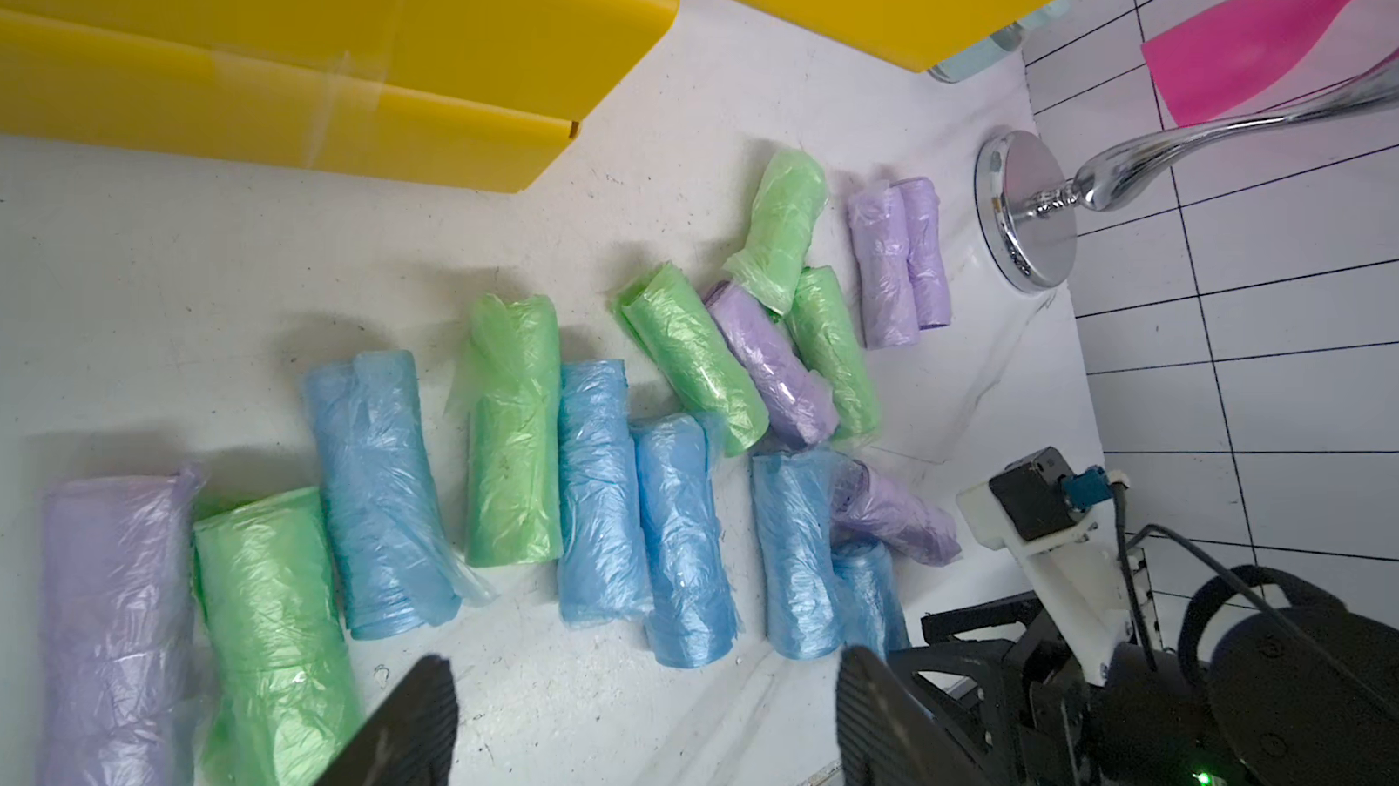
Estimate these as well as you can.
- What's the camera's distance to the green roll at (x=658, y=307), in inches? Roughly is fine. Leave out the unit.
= 12
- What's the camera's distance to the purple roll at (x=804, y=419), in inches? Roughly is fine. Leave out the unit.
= 13
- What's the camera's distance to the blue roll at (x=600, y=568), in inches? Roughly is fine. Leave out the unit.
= 10
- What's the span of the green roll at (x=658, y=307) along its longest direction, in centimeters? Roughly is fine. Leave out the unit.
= 10
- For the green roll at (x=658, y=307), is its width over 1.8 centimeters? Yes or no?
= Yes.
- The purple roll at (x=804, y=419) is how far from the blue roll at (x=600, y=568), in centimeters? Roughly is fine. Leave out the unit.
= 15
